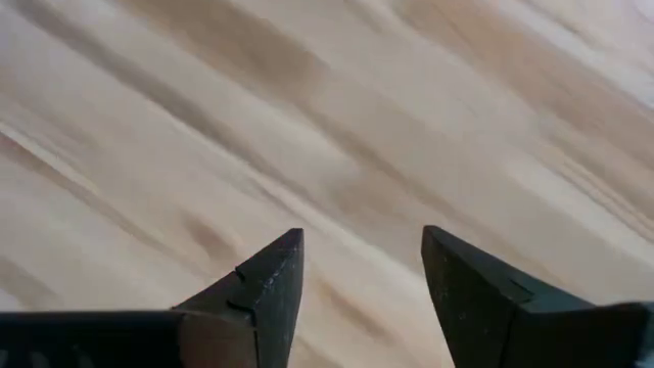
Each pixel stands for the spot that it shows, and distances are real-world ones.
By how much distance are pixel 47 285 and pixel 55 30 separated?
0.20 m

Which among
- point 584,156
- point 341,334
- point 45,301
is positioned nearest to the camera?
point 584,156

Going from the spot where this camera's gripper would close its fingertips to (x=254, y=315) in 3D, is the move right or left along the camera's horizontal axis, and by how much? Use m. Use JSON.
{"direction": "left", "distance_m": 0.025}

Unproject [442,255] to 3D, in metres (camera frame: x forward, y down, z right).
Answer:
(0.088, 0.019, 0.029)

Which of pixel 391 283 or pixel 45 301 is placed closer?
pixel 391 283

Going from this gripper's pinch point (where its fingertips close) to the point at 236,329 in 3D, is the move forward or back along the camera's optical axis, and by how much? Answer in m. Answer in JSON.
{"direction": "back", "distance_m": 0.059}

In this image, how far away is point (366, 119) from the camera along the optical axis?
8.59 inches

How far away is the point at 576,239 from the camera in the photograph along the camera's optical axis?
0.685ft

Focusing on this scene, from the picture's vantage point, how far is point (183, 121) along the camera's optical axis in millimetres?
237

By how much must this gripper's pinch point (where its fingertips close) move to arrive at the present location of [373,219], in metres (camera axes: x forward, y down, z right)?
(0.117, 0.006, 0.016)

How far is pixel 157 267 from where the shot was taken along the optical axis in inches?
10.03

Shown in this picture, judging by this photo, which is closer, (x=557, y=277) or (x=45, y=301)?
(x=557, y=277)

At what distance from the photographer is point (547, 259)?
0.21m

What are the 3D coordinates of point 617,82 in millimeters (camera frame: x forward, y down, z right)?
(194, -60, 168)

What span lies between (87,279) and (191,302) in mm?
275

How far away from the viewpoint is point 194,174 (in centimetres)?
24.1

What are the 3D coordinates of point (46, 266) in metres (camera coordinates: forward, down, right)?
(0.270, 0.068, -0.238)

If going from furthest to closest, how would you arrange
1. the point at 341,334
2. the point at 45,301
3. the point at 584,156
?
the point at 45,301
the point at 341,334
the point at 584,156

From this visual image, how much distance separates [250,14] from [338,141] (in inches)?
4.07

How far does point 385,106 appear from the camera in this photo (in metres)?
0.21

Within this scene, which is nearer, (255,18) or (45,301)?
(255,18)

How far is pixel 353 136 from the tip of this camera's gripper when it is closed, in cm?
12.2

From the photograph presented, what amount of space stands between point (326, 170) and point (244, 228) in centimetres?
7.4

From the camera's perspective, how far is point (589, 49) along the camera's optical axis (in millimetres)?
194

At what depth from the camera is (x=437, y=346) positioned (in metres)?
0.23

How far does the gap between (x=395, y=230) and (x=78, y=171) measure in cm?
24.6

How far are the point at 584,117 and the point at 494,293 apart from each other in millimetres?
190
